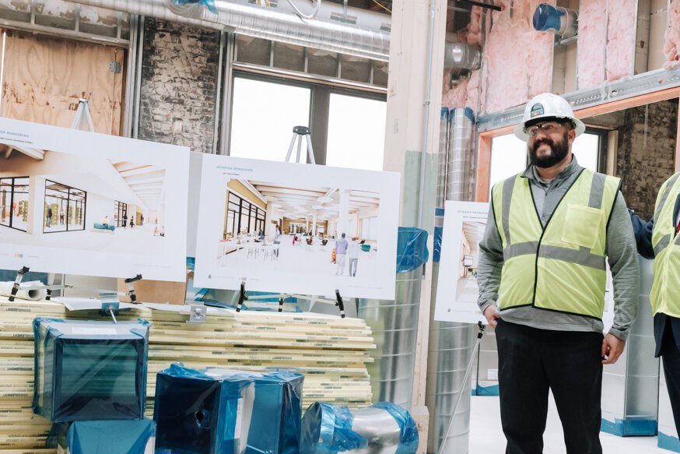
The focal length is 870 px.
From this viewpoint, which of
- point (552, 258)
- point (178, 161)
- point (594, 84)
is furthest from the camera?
point (594, 84)

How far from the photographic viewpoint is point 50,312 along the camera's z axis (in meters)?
3.46

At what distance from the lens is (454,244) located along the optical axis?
4504mm

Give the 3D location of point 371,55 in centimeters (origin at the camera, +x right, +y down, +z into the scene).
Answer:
(37, -193, 991)

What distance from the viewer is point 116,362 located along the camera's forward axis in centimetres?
309

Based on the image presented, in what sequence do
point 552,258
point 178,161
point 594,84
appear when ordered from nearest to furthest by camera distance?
1. point 552,258
2. point 178,161
3. point 594,84

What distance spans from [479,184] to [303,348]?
7.07 metres

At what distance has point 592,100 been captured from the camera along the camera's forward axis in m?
8.63

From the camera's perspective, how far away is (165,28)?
9.99 metres

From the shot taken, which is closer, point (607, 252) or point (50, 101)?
point (607, 252)

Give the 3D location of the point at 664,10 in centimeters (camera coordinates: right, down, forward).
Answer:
(302, -202, 795)

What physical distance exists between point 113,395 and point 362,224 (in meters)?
1.44

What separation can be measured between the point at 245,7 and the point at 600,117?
5.06 meters

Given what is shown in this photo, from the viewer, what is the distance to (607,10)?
28.1 feet

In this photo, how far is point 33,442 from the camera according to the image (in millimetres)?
3321

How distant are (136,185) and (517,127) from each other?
161 centimetres

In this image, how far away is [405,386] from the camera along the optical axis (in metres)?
4.18

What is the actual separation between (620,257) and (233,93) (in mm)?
7992

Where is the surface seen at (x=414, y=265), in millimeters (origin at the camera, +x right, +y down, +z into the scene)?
(370, 193, 4277)

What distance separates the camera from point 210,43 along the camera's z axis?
10.2m

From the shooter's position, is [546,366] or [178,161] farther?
[178,161]

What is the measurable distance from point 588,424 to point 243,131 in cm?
811

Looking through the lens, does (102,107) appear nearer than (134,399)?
No
